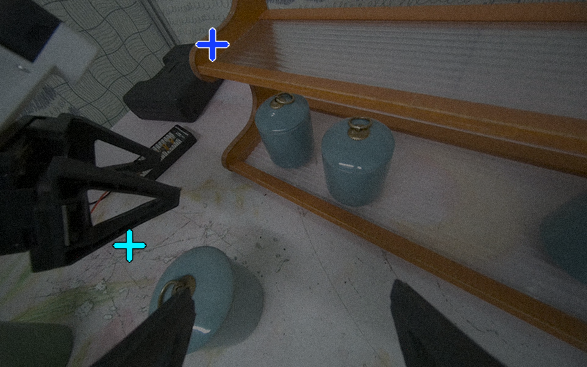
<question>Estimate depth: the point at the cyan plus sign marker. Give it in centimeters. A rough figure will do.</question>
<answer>33</answer>
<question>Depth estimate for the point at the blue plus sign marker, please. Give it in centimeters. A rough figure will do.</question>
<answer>25</answer>
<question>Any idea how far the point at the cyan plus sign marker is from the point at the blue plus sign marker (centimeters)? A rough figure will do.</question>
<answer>31</answer>
